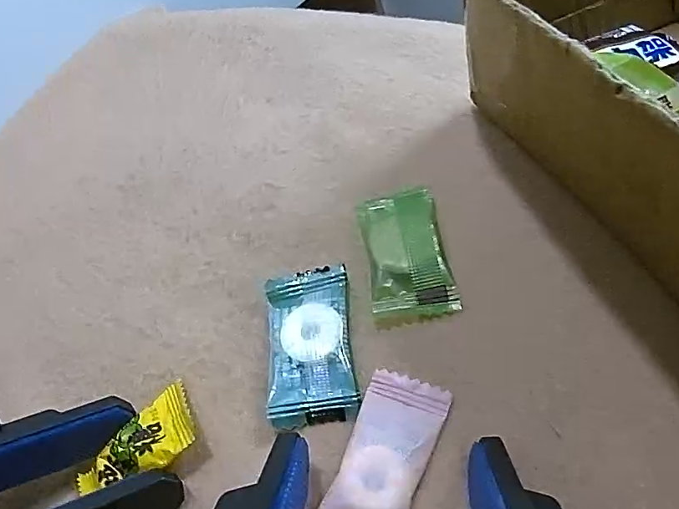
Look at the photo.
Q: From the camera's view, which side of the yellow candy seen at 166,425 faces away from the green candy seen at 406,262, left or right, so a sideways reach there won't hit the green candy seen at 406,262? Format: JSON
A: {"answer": "left"}
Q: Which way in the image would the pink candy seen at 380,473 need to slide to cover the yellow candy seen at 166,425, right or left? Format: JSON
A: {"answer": "left"}
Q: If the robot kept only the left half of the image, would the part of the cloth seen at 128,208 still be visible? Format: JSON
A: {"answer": "yes"}
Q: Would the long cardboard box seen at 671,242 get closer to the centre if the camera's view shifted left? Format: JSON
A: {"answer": "no"}
